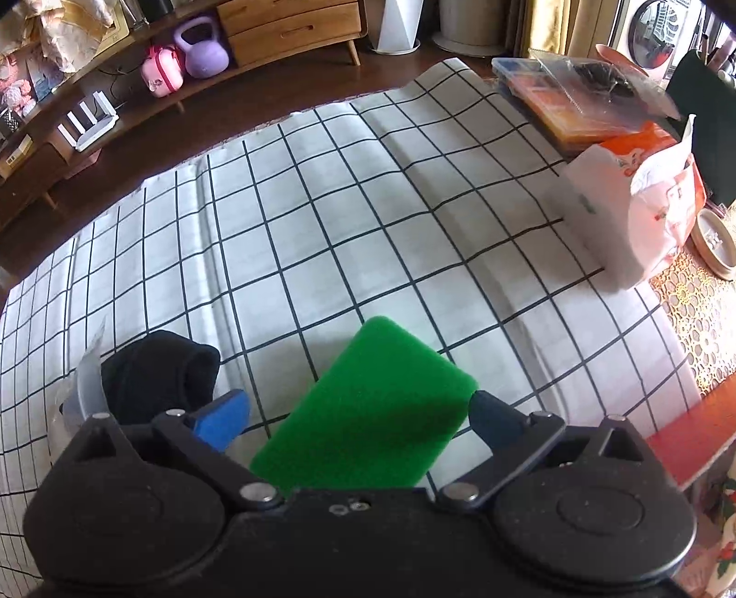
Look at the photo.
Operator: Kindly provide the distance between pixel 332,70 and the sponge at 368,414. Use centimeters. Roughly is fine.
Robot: Around 146 cm.
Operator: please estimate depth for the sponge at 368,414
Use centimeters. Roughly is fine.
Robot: Around 13 cm.
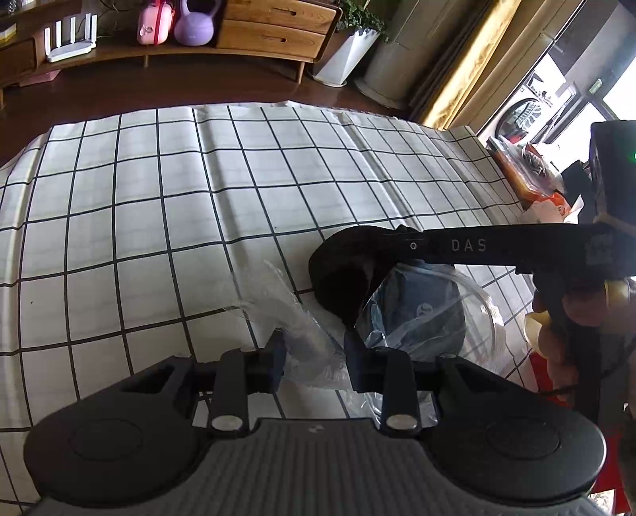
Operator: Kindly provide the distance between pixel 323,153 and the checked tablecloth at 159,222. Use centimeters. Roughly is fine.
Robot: Around 17 cm.
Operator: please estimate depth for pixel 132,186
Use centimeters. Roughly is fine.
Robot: Around 19 cm.
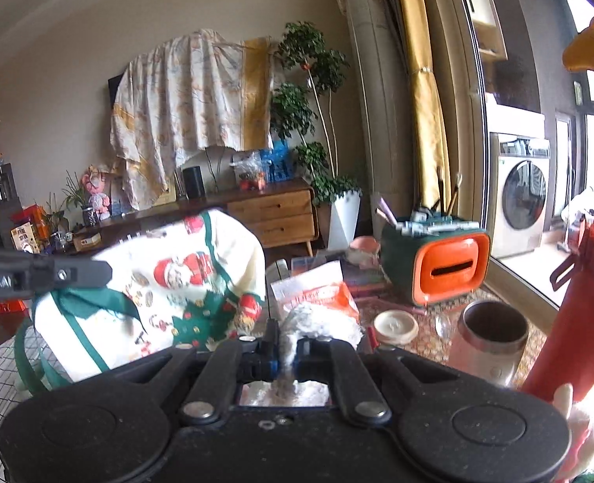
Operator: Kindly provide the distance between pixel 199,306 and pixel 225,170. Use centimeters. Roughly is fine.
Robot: Around 188 cm.
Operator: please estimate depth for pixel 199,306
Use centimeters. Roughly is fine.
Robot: Around 21 cm.
